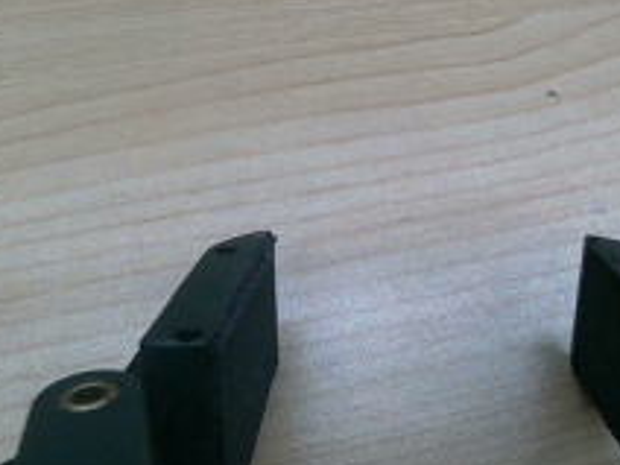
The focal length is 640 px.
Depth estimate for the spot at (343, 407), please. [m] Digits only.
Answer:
0.104
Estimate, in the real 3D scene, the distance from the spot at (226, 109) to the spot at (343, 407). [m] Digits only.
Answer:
0.070
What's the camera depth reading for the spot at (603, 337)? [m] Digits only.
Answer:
0.082
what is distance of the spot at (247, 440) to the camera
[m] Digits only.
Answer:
0.079
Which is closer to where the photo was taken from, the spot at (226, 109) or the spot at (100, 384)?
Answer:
spot at (100, 384)
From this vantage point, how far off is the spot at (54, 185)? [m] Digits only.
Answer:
0.132
